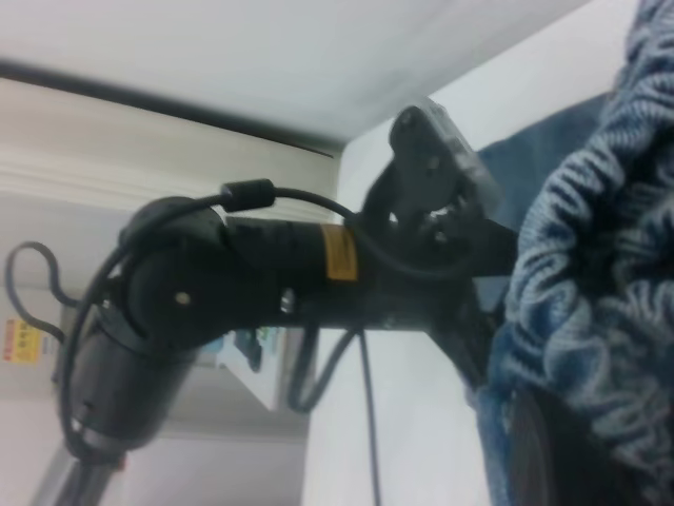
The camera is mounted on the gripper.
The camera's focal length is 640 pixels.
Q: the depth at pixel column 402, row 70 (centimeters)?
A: 73.2 centimeters, roughly.
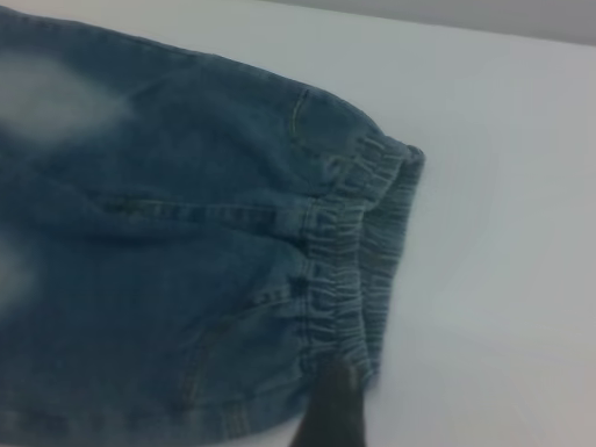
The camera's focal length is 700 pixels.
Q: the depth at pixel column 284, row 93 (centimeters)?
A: 65.1 centimeters, roughly.
